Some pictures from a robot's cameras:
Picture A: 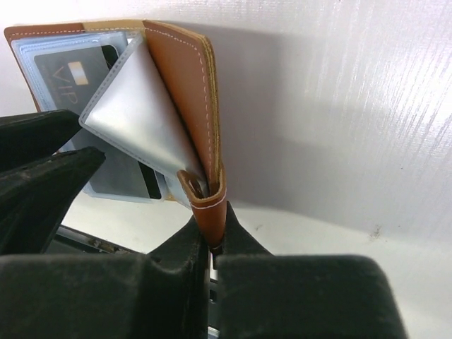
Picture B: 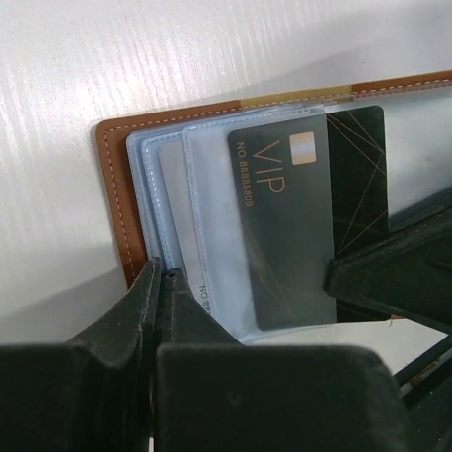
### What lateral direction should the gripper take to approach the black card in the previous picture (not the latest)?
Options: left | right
left

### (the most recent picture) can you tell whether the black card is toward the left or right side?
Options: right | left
right

